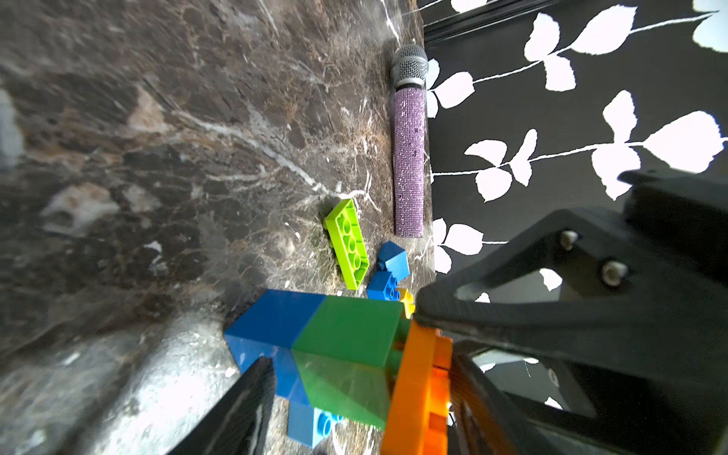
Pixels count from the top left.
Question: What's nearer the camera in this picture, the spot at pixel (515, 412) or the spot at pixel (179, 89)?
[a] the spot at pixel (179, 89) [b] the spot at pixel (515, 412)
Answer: b

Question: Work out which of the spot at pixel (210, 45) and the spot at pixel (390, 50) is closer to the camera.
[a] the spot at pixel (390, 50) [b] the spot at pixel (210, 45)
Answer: b

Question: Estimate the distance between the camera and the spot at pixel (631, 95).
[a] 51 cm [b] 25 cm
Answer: a

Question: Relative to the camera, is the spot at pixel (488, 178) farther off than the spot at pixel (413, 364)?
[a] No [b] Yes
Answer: b

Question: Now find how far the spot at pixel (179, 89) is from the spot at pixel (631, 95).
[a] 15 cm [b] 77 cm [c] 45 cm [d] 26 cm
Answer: b

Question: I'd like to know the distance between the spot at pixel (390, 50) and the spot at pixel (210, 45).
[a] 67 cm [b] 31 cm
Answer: b

